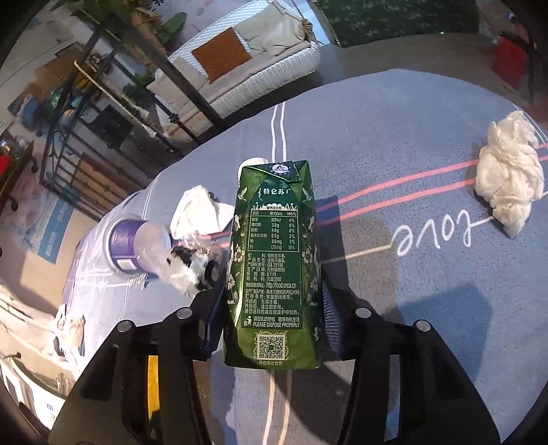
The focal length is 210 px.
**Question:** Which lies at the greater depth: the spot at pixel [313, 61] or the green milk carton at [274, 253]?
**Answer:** the spot at pixel [313, 61]

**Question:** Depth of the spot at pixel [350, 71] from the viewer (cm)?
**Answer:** roughly 113.7 cm

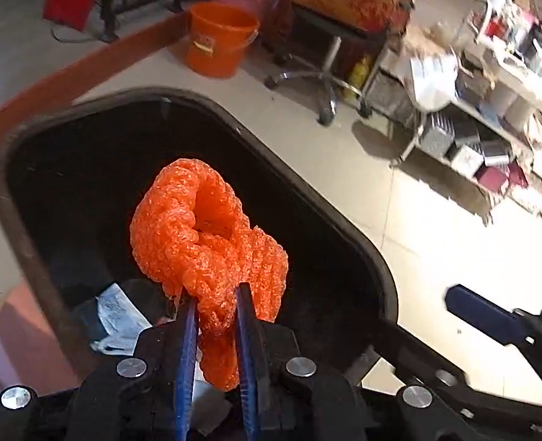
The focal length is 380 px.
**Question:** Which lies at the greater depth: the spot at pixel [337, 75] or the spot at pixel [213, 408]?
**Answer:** the spot at pixel [337, 75]

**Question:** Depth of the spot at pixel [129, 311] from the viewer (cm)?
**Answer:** roughly 48.4 cm

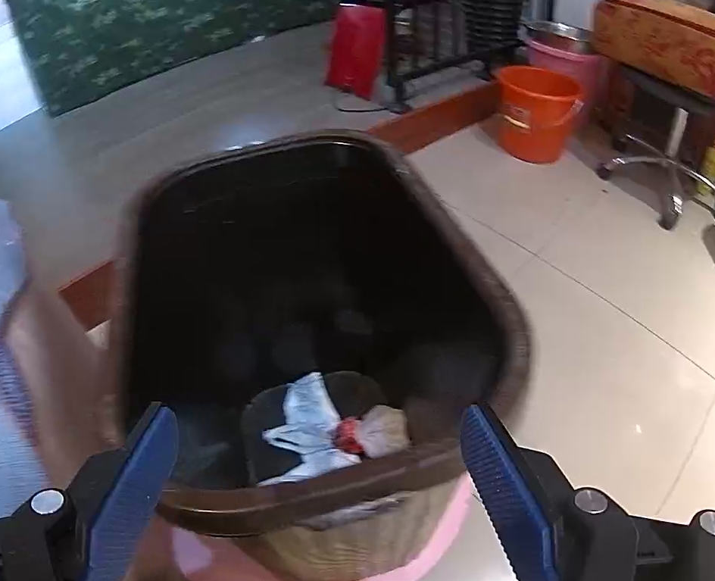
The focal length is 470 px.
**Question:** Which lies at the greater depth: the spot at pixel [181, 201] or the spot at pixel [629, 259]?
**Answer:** the spot at pixel [629, 259]

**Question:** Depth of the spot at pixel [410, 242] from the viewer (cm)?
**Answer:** roughly 32.8 cm

